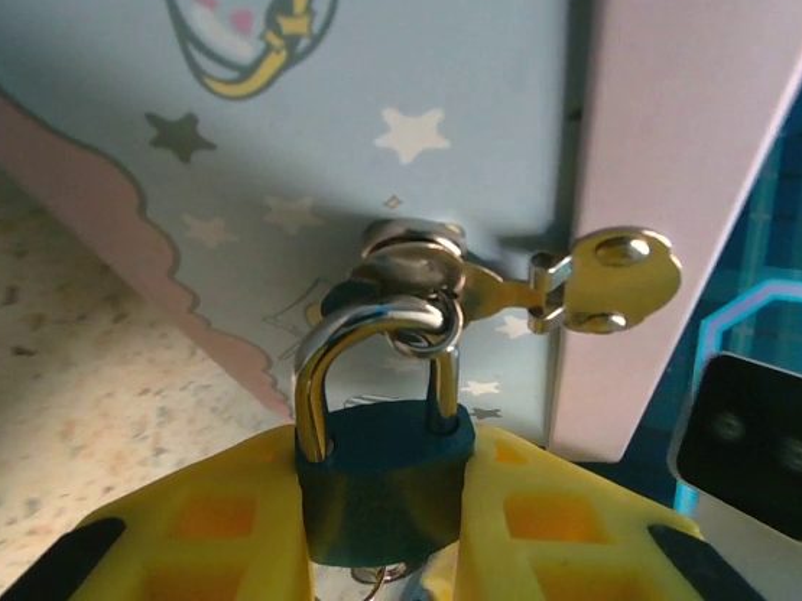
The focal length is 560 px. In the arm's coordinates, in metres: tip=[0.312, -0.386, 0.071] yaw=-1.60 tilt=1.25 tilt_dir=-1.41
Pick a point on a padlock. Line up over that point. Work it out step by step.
Padlock: pixel (383, 486)
Where the gripper would land: (107, 396)
Error right in the image: about -0.018 m (measured in the arm's xy plane; from this camera angle, the point appears right of the landing spot)
Error up in the image: about 0.010 m (measured in the arm's xy plane; from this camera angle, the point appears below the landing spot)
Image right, in the arm's axes = (cos(yaw), sin(yaw)) = (cos(-1.60), sin(-1.60)) = (-0.029, -1.000)
Image up, in the arm's axes = (-sin(yaw), cos(yaw)) = (1.000, -0.029)
Move = error right * image right + error up * image up = -0.018 * (-0.029, -1.000) + 0.010 * (1.000, -0.029) = (0.011, 0.018) m
New position = tip + move = (0.312, -0.386) + (0.011, 0.018) = (0.323, -0.368) m
Distance to move = sqrt(0.011^2 + 0.018^2) = 0.021 m
Lined up before the move (within 0.02 m)? 0.021 >= 0.02, so no
